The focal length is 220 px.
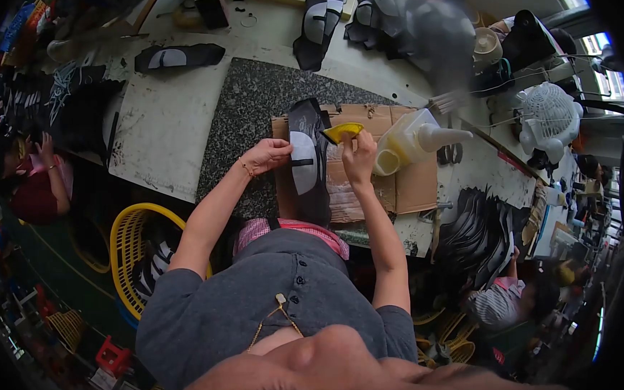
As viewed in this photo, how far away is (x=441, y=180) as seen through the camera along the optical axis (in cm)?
62.4

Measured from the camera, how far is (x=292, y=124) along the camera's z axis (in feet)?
1.649

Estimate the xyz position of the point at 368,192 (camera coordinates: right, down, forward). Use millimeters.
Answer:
(116, -5, 442)

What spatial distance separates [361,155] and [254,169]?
0.225 metres

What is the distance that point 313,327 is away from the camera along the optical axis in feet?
0.668

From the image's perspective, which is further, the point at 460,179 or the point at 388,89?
the point at 460,179

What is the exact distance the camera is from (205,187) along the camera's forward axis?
533 millimetres

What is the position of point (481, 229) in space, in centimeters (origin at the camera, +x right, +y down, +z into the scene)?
(54.3, 11.5, 54.6)

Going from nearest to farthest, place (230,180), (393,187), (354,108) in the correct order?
(230,180) < (354,108) < (393,187)

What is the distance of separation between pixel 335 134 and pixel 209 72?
37.6 centimetres

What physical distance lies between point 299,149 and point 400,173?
303 millimetres

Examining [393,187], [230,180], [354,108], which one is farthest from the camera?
[393,187]

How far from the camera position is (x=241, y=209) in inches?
22.10

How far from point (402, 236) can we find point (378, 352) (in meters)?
0.490

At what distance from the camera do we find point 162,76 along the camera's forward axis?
1.447ft

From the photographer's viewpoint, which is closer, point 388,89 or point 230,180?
point 230,180

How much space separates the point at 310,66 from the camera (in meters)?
0.505

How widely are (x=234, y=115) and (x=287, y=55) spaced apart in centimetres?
21.9

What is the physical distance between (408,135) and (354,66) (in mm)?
257

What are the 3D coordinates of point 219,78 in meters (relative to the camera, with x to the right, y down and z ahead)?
(-0.241, -0.305, 0.486)

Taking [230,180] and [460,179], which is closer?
[230,180]

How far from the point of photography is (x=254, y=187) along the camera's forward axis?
0.559 metres

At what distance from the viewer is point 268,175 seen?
558mm
